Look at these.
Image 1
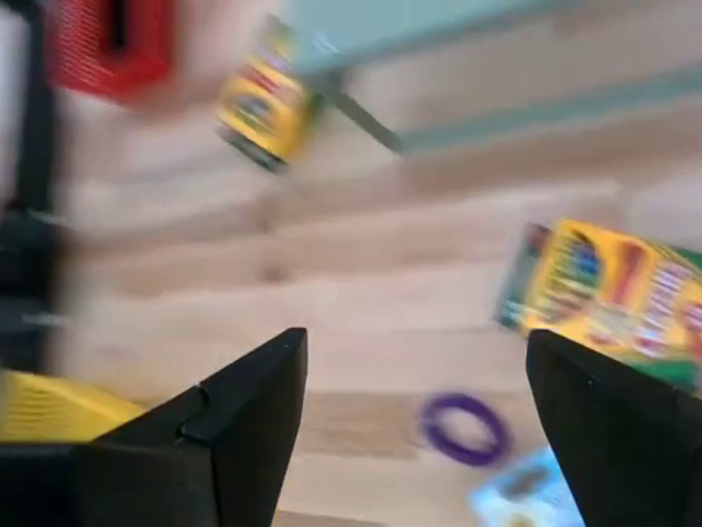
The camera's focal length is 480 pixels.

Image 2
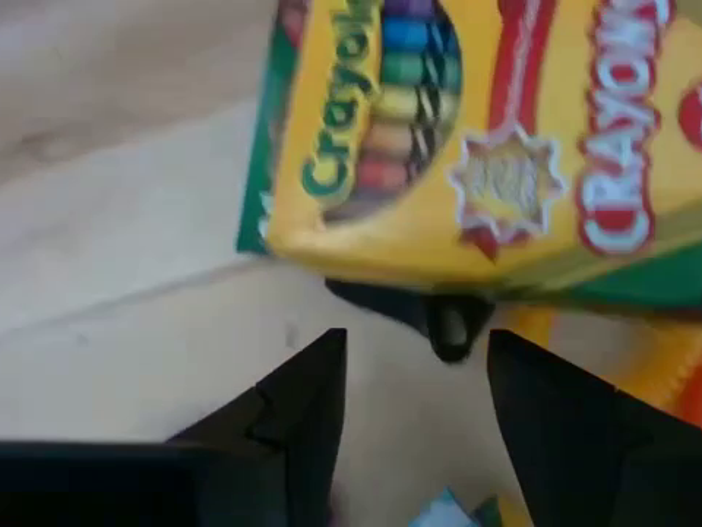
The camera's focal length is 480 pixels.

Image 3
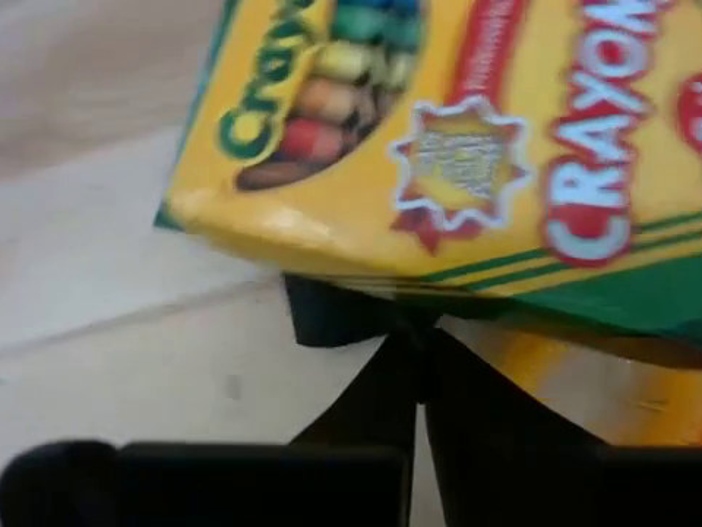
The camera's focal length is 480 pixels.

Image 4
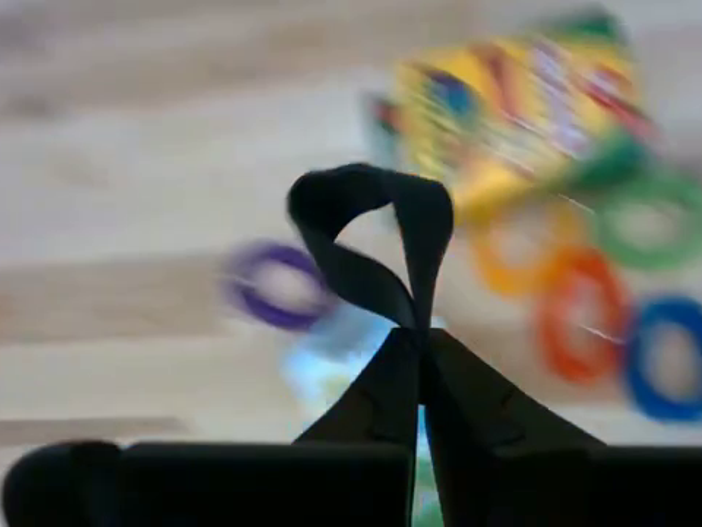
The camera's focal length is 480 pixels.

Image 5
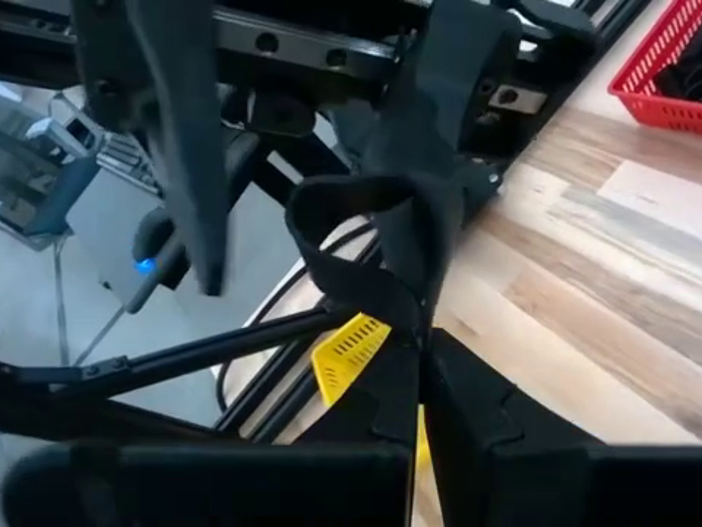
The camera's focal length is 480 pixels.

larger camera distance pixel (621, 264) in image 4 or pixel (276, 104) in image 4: Pixel (276, 104) in image 4.
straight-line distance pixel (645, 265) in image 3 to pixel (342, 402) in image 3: 48 mm.
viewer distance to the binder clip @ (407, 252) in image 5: 106 mm.
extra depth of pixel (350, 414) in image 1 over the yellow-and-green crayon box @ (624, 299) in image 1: 103 mm.
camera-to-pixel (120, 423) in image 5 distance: 434 mm.
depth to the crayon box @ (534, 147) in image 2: 89 mm.
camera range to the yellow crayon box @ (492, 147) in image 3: 71 mm.
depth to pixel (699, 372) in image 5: 327 mm.
